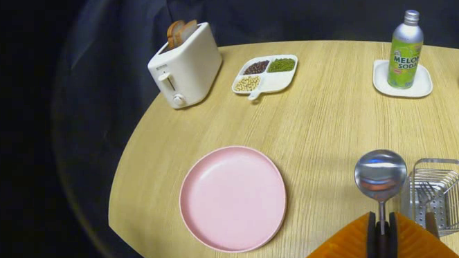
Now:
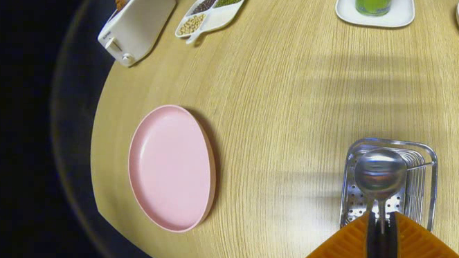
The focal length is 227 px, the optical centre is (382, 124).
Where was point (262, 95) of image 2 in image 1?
[325, 146]
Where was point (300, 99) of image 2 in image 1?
[358, 149]
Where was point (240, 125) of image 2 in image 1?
[308, 168]
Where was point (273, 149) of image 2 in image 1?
[339, 186]
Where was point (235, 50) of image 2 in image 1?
[294, 111]
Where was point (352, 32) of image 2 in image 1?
[389, 101]
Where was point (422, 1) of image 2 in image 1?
[435, 73]
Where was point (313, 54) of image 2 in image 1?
[362, 118]
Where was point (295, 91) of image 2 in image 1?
[353, 144]
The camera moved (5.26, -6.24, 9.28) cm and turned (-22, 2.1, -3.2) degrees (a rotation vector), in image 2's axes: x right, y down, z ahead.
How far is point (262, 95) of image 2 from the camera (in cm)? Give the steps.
Match in image 1: (325, 146)
Lens distortion: too large to triangulate
Depth by eye ≈ 27.9 cm
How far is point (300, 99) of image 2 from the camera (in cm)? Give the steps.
Match in image 1: (358, 149)
Lens distortion: too large to triangulate
Depth by eye ≈ 28.3 cm
